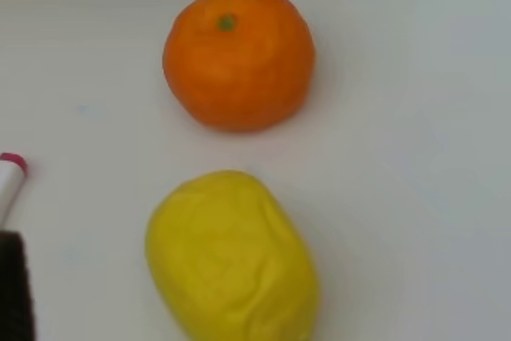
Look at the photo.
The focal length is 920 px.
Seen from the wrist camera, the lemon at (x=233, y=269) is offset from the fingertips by 1.8 inches left.
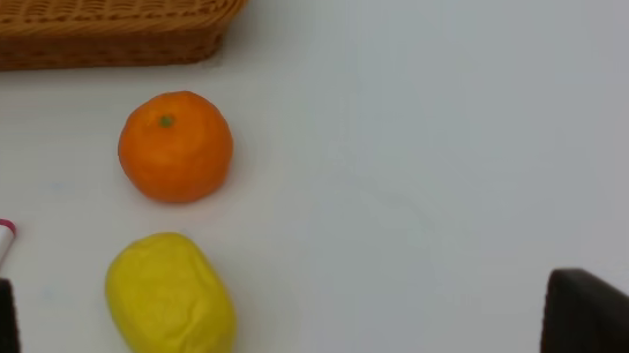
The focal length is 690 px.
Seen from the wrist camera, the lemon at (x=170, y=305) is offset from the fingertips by 1.9 inches left.
